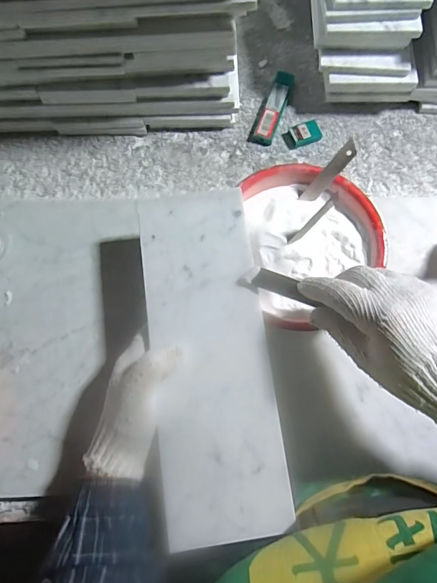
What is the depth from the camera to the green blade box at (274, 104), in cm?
49.4
